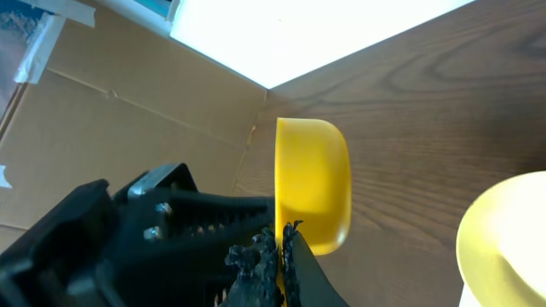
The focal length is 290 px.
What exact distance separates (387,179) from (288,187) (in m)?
0.36

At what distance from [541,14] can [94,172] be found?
0.92m

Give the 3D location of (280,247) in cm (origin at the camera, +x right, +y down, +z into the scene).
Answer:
(0.2, 2.9, 8.9)

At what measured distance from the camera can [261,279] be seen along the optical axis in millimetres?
70

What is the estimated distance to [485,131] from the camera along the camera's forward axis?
1.100 ft

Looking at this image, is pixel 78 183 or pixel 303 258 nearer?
pixel 303 258

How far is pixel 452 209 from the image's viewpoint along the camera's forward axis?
1.100ft

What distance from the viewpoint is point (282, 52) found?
2.429 feet

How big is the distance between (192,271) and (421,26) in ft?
1.77

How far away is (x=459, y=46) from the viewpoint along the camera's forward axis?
40.7 centimetres

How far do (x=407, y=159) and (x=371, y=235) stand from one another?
0.12 meters

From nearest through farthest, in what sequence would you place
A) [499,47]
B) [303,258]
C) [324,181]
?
[303,258]
[324,181]
[499,47]

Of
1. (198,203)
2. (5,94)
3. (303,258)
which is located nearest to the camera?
(303,258)

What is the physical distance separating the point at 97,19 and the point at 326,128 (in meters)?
0.89

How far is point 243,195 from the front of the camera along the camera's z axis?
2.759ft

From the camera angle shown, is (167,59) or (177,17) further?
(167,59)

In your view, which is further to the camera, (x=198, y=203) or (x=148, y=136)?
(x=148, y=136)

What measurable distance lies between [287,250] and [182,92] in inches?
33.70

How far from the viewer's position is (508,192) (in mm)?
228

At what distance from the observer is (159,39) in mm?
837

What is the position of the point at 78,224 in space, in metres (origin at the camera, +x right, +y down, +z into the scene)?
(-0.074, 0.027, 0.108)

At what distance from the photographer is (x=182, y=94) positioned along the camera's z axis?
0.86m

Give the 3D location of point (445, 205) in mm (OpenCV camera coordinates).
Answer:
(207, 62, 344)
